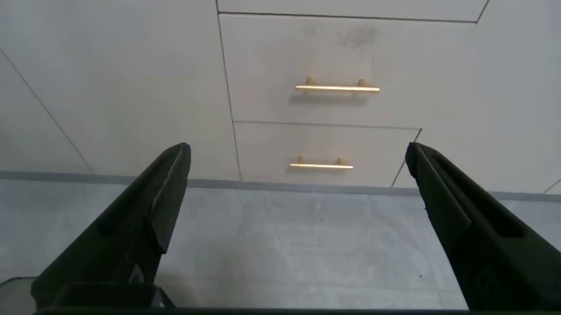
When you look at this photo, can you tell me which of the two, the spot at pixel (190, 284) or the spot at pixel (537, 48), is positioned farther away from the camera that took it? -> the spot at pixel (190, 284)
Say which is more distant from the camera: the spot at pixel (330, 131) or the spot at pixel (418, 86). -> the spot at pixel (330, 131)
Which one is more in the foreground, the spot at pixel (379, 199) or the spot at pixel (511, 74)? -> the spot at pixel (511, 74)
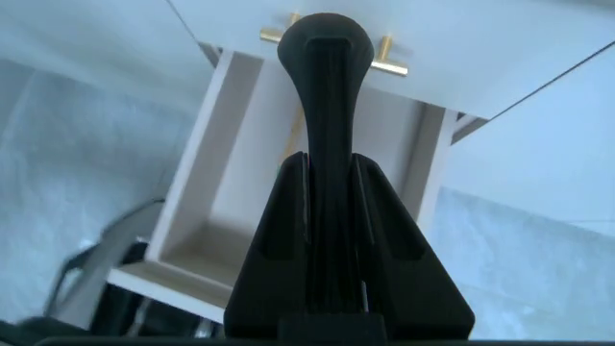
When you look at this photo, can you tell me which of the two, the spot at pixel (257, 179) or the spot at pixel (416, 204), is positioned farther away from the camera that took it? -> the spot at pixel (257, 179)
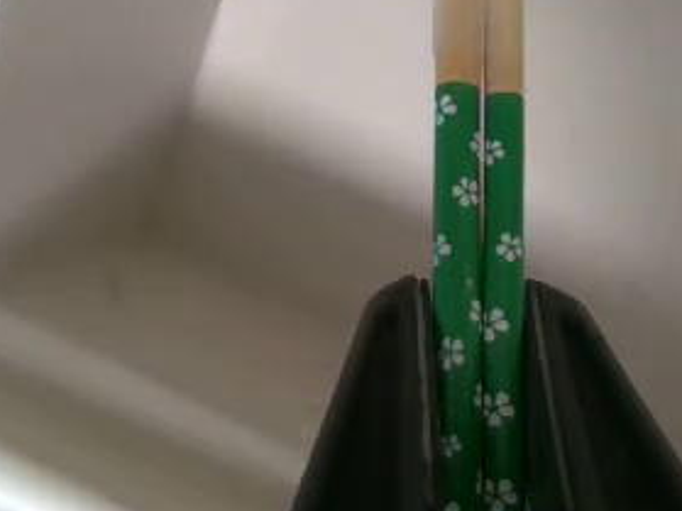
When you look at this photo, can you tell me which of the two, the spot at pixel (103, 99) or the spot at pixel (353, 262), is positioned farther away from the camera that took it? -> the spot at pixel (353, 262)
